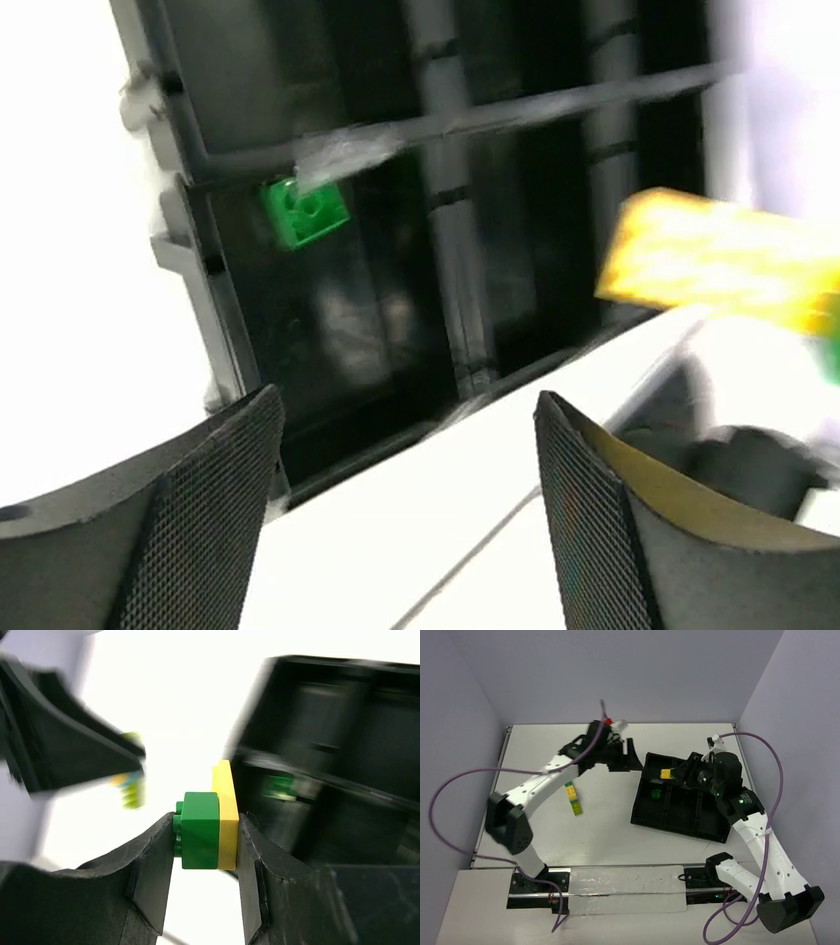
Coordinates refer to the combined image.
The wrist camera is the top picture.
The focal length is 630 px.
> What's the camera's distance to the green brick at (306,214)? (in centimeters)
32.3 cm
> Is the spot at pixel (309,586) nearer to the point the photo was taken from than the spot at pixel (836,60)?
yes
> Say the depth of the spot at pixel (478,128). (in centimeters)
30.5 cm
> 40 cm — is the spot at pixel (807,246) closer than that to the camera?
yes
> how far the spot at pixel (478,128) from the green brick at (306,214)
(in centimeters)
9.7 cm
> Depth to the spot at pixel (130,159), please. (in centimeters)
29.1 cm
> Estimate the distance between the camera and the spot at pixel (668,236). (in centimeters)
17.9 cm
